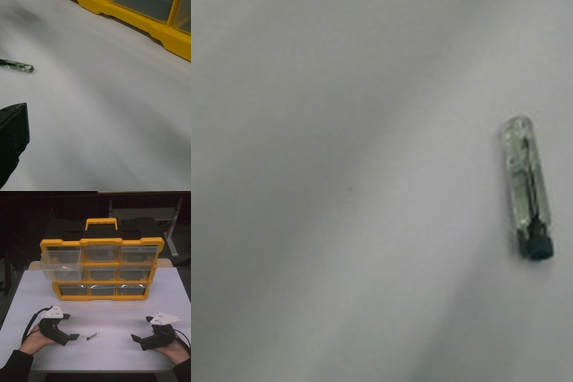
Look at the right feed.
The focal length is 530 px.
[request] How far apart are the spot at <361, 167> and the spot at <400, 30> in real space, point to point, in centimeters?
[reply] roughly 7.1 centimeters
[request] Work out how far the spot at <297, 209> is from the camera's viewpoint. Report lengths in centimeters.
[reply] roughly 17.2 centimeters
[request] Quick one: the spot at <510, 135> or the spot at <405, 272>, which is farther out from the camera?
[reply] the spot at <510, 135>
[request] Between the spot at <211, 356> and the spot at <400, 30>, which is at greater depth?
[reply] the spot at <400, 30>
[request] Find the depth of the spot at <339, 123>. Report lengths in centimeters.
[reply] roughly 19.1 centimeters
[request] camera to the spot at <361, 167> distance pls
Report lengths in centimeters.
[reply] roughly 18.2 centimeters
